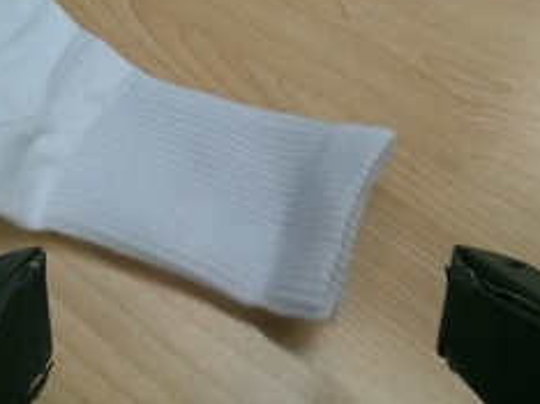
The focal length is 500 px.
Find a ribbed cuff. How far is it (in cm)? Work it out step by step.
Location: (291, 211)
Opposite edges: (84, 140), (355, 230)
Size in the image = √((355 − 84)² + (230 − 140)²) = 286 px
Physical size ≈ 9.9 cm
Depth = focal length × physical size / size in the image = 500 × 9.9 / 286 = 17.3 cm
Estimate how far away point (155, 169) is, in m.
0.175
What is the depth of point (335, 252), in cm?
14.8
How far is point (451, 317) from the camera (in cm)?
9.4
